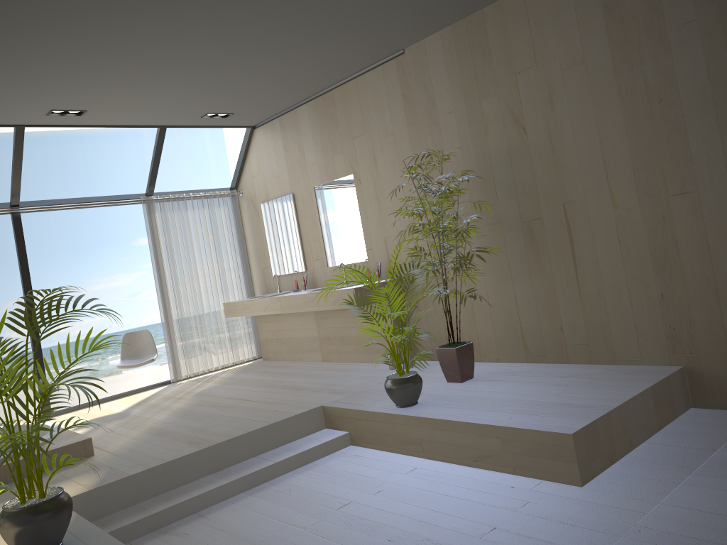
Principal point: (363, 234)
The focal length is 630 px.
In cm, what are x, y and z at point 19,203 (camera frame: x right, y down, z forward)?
(-341, -31, 623)

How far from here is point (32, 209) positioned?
620cm

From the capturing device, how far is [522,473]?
3.36 meters

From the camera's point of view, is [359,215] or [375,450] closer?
[375,450]

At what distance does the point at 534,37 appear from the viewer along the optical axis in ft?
14.9

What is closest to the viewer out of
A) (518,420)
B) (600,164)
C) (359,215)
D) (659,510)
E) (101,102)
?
(659,510)

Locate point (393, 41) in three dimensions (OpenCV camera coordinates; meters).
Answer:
(0.25, -1.61, 5.24)

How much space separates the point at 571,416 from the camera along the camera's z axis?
3370mm

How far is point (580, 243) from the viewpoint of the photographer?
14.6 feet

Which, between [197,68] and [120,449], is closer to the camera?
[120,449]

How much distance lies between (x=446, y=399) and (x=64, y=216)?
14.4 m

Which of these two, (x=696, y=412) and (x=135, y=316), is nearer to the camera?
(x=696, y=412)

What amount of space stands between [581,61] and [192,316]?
496 centimetres

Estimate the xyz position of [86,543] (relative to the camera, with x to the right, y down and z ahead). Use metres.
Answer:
(-1.22, 1.37, 2.78)

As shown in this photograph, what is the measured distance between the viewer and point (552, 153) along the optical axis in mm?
4522

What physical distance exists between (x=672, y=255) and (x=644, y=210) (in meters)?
0.34

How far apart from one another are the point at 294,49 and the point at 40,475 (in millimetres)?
3498

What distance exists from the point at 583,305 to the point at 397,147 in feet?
7.13

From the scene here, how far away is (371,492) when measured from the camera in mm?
3495

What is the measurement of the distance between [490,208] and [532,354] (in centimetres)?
118

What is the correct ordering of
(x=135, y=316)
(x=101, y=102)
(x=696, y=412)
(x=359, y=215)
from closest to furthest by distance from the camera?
(x=696, y=412)
(x=101, y=102)
(x=359, y=215)
(x=135, y=316)

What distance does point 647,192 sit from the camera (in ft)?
13.3

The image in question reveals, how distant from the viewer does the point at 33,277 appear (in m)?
15.5
